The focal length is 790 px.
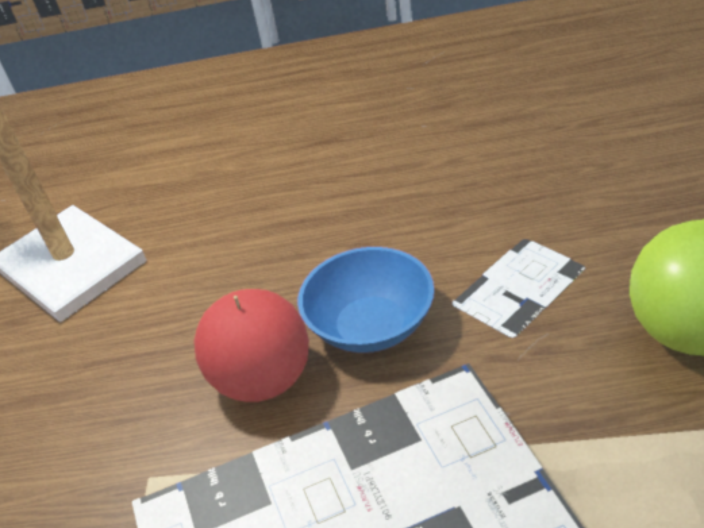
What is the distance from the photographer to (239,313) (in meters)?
0.486

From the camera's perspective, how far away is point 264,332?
0.480 metres

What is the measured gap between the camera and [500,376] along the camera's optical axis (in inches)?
20.01

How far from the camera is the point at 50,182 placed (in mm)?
750

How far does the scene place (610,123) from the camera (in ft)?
2.273

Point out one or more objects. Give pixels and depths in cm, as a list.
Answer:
- card (518, 286): 56.4 cm
- bowl (366, 299): 57.1 cm

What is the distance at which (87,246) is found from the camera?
2.117ft

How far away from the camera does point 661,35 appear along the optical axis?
78.6 cm

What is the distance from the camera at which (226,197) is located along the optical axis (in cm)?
69.3

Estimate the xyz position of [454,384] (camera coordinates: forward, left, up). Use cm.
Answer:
(48.1, -6.3, -7.4)
